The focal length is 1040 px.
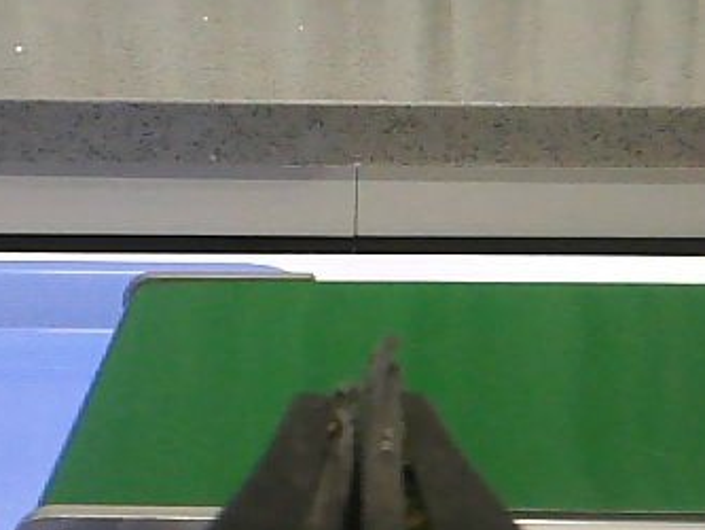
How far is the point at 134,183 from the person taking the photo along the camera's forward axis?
614mm

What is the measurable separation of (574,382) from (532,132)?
0.253 m

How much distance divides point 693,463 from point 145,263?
1.000 ft

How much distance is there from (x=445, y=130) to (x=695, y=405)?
0.275m

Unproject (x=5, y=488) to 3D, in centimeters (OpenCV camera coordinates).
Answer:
(-13.7, 8.8, 41.9)

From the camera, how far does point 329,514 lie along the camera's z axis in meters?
0.091

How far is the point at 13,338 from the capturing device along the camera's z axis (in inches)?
20.70

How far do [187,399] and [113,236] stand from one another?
0.960ft

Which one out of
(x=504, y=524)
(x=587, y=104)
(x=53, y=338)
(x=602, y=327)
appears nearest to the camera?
(x=504, y=524)

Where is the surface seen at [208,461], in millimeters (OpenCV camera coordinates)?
(-45, 61, 330)

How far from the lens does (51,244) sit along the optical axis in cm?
63.3

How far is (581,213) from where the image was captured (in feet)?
2.055

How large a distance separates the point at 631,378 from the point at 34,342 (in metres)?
0.297

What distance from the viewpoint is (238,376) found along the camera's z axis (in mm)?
377

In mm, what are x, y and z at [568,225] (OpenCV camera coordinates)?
(132, -24, 631)

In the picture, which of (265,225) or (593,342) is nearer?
(593,342)

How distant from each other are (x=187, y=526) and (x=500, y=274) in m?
0.334

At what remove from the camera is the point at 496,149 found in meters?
0.601

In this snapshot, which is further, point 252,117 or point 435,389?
point 252,117

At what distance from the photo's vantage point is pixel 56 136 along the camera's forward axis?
0.593m

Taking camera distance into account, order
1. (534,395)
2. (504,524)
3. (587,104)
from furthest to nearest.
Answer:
(587,104), (534,395), (504,524)

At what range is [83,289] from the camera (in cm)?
52.8

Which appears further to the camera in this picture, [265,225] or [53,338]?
[265,225]
